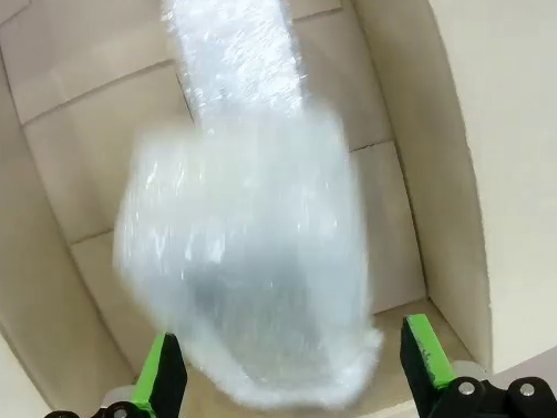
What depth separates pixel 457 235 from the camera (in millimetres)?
198

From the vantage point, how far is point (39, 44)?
23.2 centimetres

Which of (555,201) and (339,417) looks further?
(339,417)

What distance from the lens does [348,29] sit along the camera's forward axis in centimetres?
23.6

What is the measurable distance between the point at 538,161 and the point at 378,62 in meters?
0.117

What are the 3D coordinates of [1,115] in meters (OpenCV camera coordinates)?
(-0.190, -0.066, 0.226)

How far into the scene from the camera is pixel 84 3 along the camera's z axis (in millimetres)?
226

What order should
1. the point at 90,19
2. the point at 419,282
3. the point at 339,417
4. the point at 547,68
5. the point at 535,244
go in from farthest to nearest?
1. the point at 419,282
2. the point at 90,19
3. the point at 339,417
4. the point at 535,244
5. the point at 547,68

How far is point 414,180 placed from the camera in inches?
9.52

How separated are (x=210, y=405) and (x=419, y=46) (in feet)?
0.823

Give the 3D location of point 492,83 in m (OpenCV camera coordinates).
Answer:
(0.089, -0.053, 0.146)

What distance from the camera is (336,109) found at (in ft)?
0.819

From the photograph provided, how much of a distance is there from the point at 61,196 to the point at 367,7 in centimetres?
24.0

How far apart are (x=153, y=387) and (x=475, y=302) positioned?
0.170 meters

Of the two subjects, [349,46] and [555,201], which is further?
[349,46]

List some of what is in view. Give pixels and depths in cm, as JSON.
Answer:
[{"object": "cardboard box", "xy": [423, 171], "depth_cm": 22.1}]

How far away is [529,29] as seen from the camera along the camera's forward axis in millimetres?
138

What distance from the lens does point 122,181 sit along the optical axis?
25.9cm
